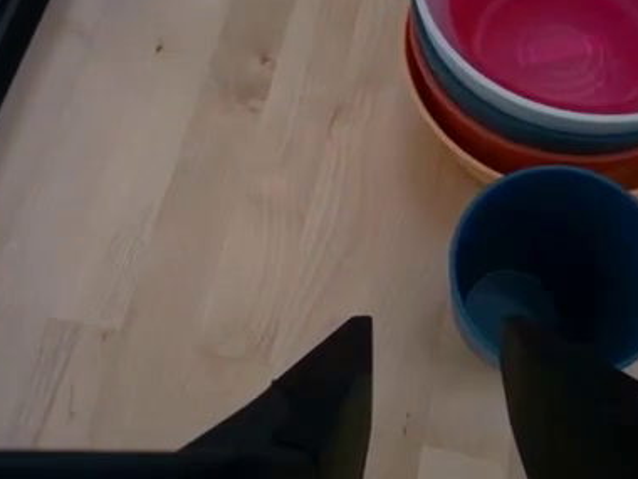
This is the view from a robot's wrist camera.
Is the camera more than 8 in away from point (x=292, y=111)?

yep

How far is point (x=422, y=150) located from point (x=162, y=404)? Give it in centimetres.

19.9

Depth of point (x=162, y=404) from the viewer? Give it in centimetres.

29.2

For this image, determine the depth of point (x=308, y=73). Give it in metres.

0.344

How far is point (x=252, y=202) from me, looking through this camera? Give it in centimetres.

32.1

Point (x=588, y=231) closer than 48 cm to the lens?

yep

